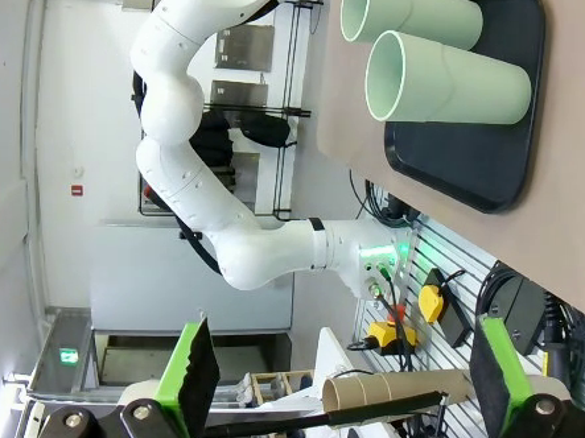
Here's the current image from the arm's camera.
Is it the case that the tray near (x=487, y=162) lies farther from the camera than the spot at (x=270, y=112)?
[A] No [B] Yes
[A]
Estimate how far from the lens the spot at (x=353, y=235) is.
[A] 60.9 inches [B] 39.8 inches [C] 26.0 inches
[B]
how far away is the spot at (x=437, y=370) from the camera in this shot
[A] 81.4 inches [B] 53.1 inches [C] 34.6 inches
[C]
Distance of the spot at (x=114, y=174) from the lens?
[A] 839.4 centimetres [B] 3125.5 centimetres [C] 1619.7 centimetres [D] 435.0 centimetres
[D]
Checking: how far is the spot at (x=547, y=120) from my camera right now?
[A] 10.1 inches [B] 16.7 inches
[B]
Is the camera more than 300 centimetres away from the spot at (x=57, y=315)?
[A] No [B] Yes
[B]
